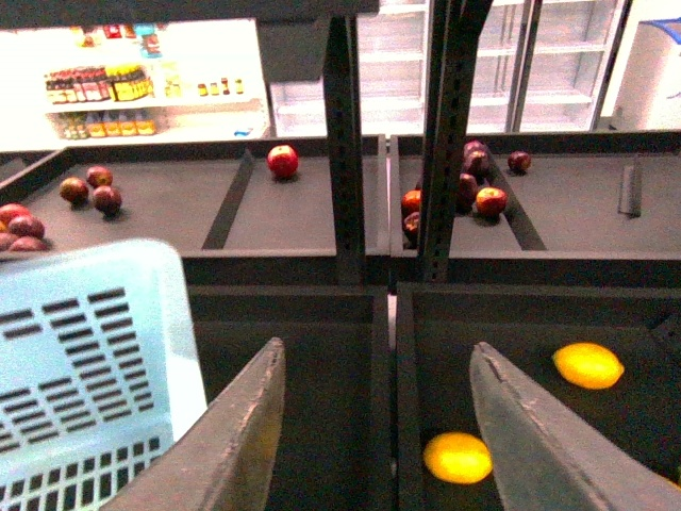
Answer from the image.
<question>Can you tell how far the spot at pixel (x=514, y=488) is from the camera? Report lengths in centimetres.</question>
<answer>I'd say 8cm.</answer>
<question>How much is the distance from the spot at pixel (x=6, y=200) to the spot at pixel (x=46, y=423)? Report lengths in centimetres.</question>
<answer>They're about 123cm apart.</answer>
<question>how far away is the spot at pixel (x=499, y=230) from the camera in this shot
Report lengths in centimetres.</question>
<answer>The depth is 101cm.</answer>
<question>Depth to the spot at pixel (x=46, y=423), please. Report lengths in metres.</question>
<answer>Depth: 0.37m.</answer>
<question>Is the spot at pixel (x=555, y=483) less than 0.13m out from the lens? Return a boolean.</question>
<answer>true</answer>
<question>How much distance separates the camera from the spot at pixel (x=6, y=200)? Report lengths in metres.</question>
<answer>I'd say 1.28m.</answer>
